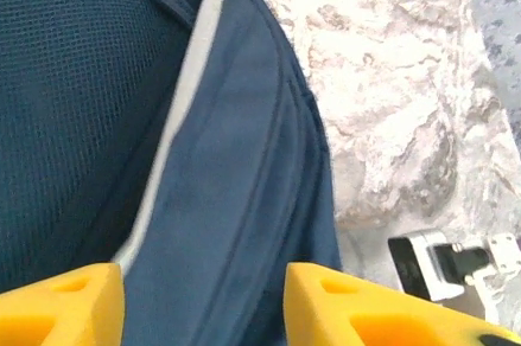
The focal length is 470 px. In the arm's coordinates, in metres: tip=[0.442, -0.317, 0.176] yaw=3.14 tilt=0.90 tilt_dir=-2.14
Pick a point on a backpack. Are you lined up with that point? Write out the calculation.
Backpack: pixel (57, 87)
Spot straight below the gripper: (67, 270)
Offset right in the image ≈ -0.008 m
Offset up in the image ≈ 0.066 m
Image right, in the arm's axes = (cos(yaw), sin(yaw)) = (cos(3.14), sin(3.14)) = (-1.000, 0.002)
Image up, in the arm's axes = (-sin(yaw), cos(yaw)) = (-0.002, -1.000)
Move = offset right × image right + offset up × image up = -0.008 × (-1.000, 0.002) + 0.066 × (-0.002, -1.000) = (0.008, -0.066) m
Target = tip + move = (0.442, -0.317) + (0.008, -0.066) = (0.450, -0.383) m
Length of the move = √(0.008² + (-0.066)²) = 0.066 m
Lined up (within 0.02 m)? 0.066 ≥ 0.02, so no
